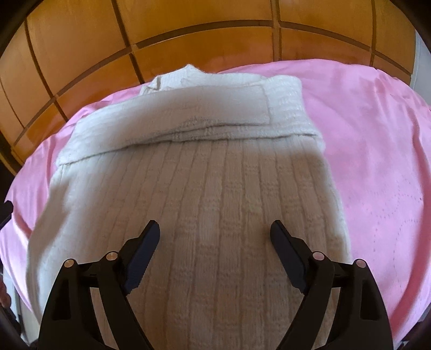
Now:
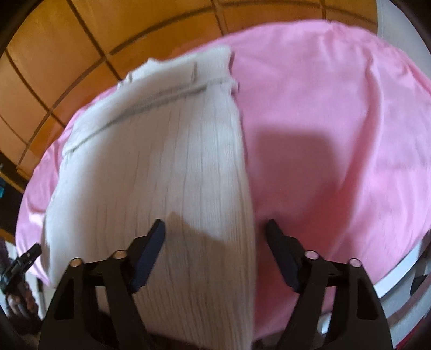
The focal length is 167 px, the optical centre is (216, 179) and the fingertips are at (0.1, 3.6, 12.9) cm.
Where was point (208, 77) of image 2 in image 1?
[291, 124]
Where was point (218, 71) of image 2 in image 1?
[302, 117]
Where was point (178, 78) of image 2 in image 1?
[245, 108]
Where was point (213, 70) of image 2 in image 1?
[295, 113]
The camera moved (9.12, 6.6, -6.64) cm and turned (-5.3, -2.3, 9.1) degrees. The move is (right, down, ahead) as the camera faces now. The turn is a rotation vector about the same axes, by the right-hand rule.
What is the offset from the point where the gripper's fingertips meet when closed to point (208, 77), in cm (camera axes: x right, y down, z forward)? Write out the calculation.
In image 1: (291, 124)
Lens distortion: too large to triangulate
Depth ≈ 22.5 cm
Right of the camera ≈ -1.3 cm
Down from the camera ≈ -15.9 cm
Offset = (right, down, depth) - fingertips = (-1.3, -15.9, 22.5) - (0.1, 3.6, 12.9) = (-1.4, -19.5, 9.6) cm
Would the fingertips close on that exact spot? no
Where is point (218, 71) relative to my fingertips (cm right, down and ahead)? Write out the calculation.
In image 1: (302, 117)
Lens distortion: too large to triangulate
Depth ≈ 22.8 cm
Right of the camera ≈ 0.3 cm
Down from the camera ≈ -17.4 cm
Offset = (right, down, depth) - fingertips = (0.3, -17.4, 22.8) - (0.1, 3.6, 12.9) = (0.2, -21.0, 9.9) cm
Would the fingertips close on that exact spot? no
